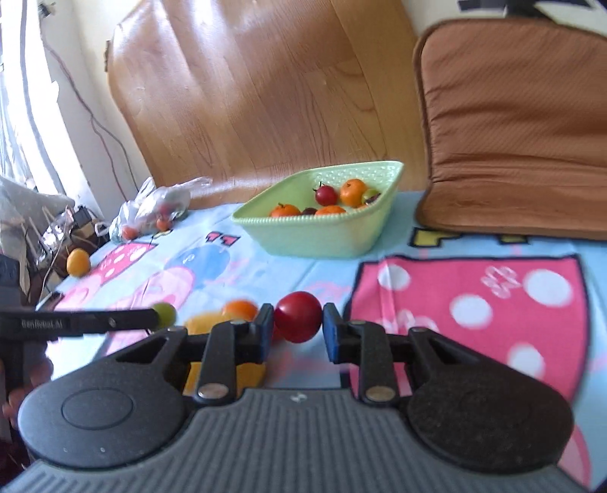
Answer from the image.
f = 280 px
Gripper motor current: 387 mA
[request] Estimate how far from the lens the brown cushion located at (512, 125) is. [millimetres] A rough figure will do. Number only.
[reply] 264
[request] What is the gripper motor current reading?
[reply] 387 mA
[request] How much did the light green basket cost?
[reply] I can't tell the basket's price from a photo.
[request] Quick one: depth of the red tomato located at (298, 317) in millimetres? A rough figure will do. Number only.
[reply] 134
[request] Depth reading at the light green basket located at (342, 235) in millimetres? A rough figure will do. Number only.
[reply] 250
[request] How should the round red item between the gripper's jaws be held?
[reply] Gently, without squeezing hard
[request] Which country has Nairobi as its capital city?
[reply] Nairobi is the capital of Kenya.
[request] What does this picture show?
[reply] A black gripper holds a round red item over a colourful patterned cloth, with a light green basket of fruit, a plastic bag, a brown padded item and a wooden panel behind.
